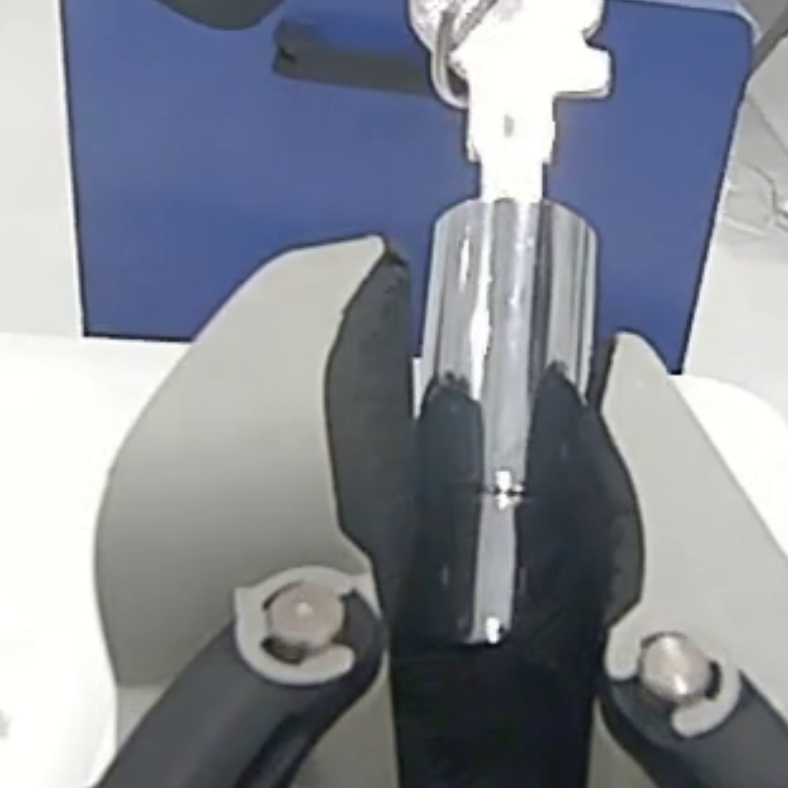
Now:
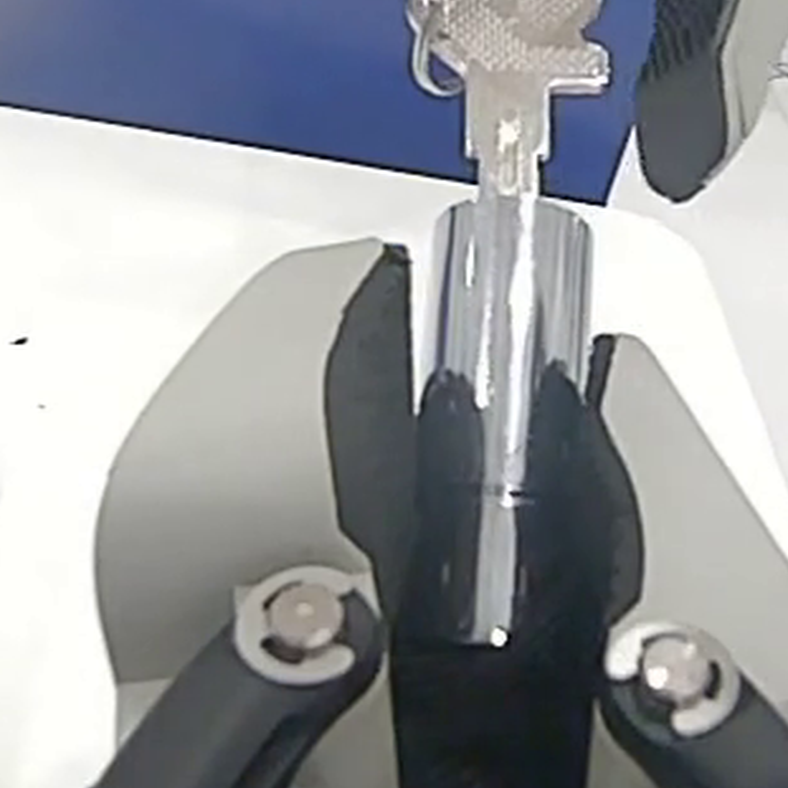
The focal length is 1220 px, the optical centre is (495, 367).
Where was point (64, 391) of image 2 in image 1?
hidden
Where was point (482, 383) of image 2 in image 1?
moved
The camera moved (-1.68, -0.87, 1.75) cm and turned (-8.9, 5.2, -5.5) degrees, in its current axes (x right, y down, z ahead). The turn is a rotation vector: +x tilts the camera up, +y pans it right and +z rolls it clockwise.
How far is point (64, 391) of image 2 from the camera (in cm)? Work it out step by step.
In image 1: hidden, so can't triangulate
Estimated depth ≈ 51.6 cm
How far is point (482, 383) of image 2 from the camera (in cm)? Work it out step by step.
In image 1: it moved, so can't triangulate
Estimated depth ≈ 12.4 cm
